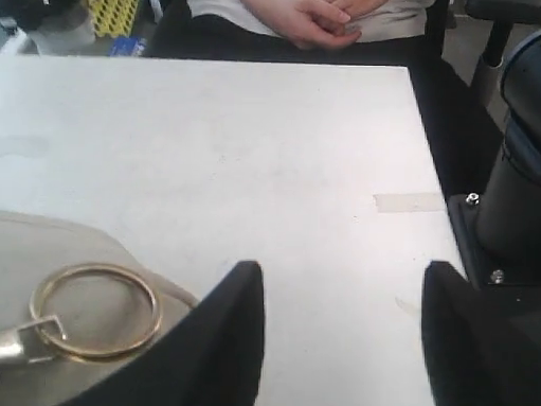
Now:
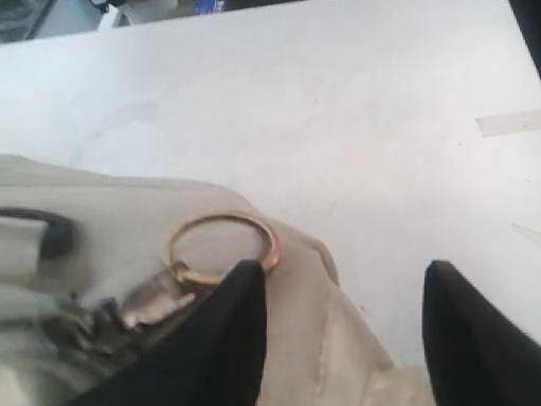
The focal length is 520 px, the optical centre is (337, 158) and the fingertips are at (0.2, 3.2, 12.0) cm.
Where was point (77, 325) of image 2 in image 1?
out of view
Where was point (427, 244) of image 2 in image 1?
[312, 310]
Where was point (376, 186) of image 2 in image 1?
[270, 248]
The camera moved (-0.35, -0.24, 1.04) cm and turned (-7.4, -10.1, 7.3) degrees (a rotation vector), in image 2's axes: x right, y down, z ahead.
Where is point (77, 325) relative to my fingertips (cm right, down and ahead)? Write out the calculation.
Same point in image 1: out of view, so can't triangulate
Depth ≈ 13.8 cm
Right of the camera = (x - centre x) × depth / focal length = (77 - 337) × 13.8 / 520 = -6.9 cm
Down from the camera = (y - centre y) × depth / focal length = (325 - 158) × 13.8 / 520 = 4.4 cm
Offset = (right, down, depth) - fingertips = (-6.9, 4.4, 13.8) - (0.2, 3.2, 12.0) = (-7.1, 1.2, 1.8) cm
Between the fingers? no
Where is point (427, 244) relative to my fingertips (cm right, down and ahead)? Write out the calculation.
Same point in image 1: (312, 310)
Lens distortion: small
Corrected for the turn = (312, 310) rotated by (7.4, 10.1, -7.3) degrees = (418, 237)
Parallax in x = 418 - 427 = -9 px, too small to triangulate
Depth ≈ 34.5 cm
Right of the camera = (x - centre x) × depth / focal length = (427 - 337) × 34.5 / 520 = 6.0 cm
Down from the camera = (y - centre y) × depth / focal length = (244 - 158) × 34.5 / 520 = 5.7 cm
Offset = (right, down, depth) - fingertips = (6.0, 5.7, 34.5) - (0.2, 3.2, 12.0) = (5.8, 2.5, 22.5) cm
Between the fingers? no
